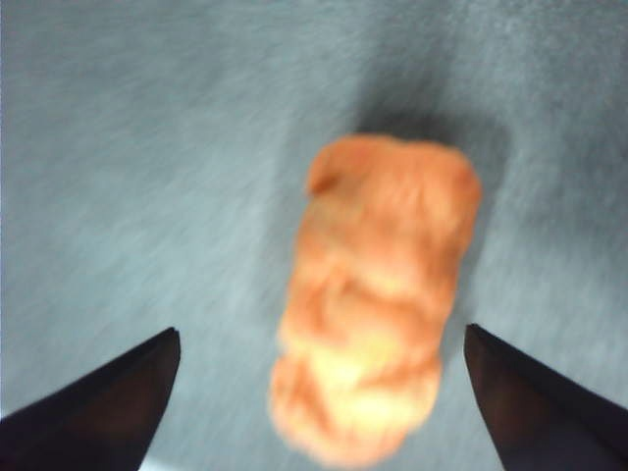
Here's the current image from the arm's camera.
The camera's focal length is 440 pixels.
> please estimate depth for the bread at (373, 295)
I'd estimate 12.8 centimeters.
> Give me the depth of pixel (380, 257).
I'd estimate 12.7 centimeters.
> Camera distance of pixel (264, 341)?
19.2 centimeters from the camera.
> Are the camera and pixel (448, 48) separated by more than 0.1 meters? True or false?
true
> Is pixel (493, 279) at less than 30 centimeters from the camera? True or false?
true
